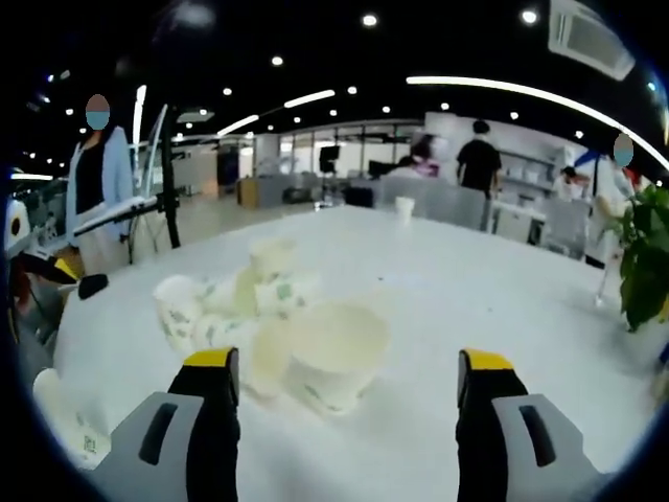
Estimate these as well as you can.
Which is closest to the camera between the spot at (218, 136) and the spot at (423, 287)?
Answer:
the spot at (423, 287)
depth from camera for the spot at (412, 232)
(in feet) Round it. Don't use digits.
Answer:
two feet
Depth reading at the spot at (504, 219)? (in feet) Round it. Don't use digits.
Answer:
seven feet
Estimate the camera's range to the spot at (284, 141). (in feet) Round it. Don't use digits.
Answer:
seventeen feet
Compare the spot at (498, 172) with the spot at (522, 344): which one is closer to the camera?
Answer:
the spot at (522, 344)
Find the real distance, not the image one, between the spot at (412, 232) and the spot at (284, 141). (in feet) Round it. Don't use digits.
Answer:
eighteen feet
